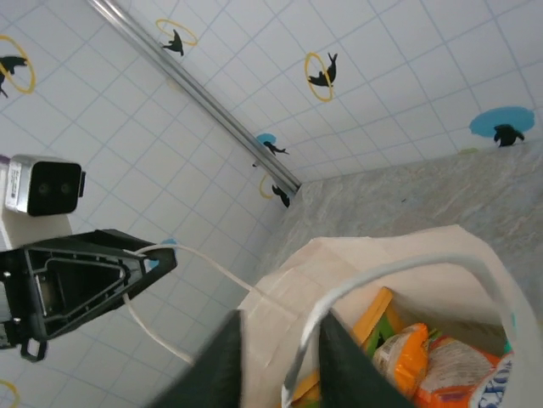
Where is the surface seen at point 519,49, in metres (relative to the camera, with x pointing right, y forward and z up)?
(0.317, 0.426, 0.200)

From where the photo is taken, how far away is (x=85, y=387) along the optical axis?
27.01 inches

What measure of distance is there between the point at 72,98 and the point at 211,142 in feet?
1.07

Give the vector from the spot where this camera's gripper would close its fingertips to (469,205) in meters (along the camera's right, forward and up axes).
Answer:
(0.292, 0.403, 0.034)

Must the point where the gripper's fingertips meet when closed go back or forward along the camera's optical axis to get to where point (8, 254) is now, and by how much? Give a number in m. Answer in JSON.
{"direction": "forward", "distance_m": 0.128}

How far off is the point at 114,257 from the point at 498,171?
53.3cm

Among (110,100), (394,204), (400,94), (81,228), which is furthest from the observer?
(110,100)

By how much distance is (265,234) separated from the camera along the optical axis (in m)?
0.96

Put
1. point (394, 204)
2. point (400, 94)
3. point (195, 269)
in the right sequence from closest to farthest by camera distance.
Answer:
point (400, 94), point (394, 204), point (195, 269)

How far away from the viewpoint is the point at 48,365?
0.66 meters

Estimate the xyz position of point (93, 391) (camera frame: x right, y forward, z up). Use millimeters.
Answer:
(-383, 694, -395)

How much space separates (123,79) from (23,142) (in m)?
0.25

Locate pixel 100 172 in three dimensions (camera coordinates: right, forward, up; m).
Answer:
(-0.385, 0.729, 0.072)

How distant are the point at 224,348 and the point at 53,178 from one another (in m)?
0.24

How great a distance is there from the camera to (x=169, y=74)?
31.85 inches

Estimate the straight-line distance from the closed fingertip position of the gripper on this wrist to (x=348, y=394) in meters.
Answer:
0.04

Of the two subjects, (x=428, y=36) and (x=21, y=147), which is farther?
(x=21, y=147)

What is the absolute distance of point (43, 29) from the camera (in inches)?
26.89

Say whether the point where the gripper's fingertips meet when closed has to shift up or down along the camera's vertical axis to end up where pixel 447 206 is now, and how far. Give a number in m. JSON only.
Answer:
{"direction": "up", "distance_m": 0.031}

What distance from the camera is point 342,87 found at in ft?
2.05

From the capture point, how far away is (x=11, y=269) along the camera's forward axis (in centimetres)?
22.2

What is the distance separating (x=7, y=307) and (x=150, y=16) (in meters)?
0.70

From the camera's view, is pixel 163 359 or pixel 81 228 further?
pixel 163 359

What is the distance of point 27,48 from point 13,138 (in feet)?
0.62

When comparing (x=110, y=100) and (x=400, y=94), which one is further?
(x=110, y=100)

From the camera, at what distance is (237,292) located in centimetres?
89.4

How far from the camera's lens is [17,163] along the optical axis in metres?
0.23
